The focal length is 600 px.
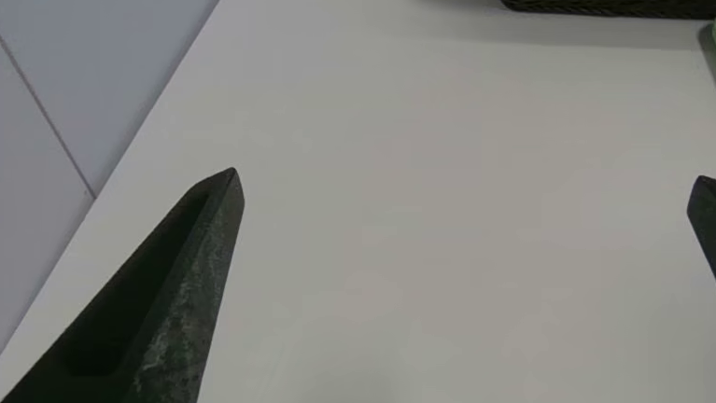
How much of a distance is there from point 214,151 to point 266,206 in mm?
68

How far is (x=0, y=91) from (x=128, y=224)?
0.099m

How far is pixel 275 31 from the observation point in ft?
1.705

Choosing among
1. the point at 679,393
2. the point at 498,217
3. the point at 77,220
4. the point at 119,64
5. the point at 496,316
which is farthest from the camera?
the point at 119,64

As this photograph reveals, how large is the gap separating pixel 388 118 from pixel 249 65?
132 millimetres

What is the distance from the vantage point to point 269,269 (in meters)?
0.344

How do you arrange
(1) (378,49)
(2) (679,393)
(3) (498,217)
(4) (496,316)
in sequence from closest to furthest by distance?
(2) (679,393), (4) (496,316), (3) (498,217), (1) (378,49)

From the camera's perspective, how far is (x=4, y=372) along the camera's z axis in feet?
1.039

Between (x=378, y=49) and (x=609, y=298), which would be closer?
(x=609, y=298)

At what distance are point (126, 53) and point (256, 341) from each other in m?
0.233

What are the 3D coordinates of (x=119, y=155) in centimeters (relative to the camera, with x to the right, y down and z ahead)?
(-15.9, -3.1, 42.7)

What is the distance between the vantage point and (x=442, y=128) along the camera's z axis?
413 millimetres

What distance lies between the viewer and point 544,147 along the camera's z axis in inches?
15.36

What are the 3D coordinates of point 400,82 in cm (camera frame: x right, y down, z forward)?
(3.4, -9.0, 45.5)

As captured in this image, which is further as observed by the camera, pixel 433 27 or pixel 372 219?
pixel 433 27

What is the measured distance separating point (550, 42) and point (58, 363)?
18.26 inches

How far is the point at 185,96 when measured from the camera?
46.4 centimetres

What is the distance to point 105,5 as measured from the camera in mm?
403

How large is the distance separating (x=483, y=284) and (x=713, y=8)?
13.41 inches

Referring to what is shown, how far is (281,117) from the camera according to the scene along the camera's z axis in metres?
0.438

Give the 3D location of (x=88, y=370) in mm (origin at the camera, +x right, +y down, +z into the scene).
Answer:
(-34, 21, 79)

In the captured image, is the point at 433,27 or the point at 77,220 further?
the point at 433,27

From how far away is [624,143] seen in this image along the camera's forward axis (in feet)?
1.270
